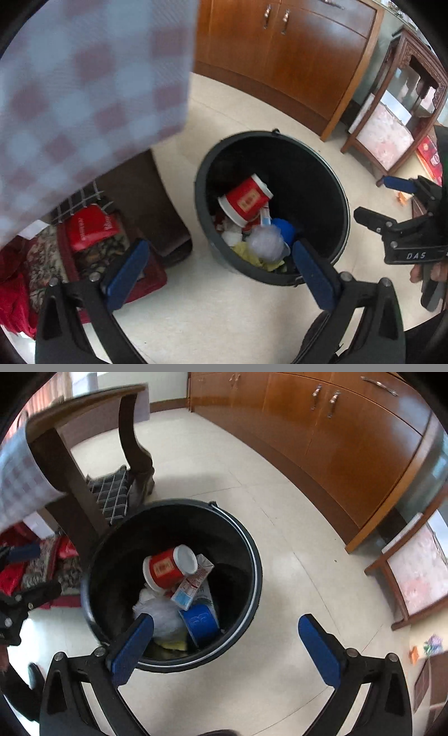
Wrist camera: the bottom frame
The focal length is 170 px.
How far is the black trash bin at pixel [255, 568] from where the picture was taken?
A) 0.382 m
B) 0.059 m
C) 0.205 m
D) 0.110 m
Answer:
C
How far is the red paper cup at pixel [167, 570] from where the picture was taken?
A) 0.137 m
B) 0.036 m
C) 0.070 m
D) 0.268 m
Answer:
D
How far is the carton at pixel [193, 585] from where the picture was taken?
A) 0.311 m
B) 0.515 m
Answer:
A
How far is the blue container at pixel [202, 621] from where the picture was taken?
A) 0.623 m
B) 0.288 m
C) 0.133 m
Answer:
B
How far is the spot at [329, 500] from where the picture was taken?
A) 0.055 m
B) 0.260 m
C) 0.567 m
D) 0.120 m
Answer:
C
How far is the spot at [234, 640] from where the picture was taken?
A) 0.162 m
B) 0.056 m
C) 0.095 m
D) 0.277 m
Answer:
A
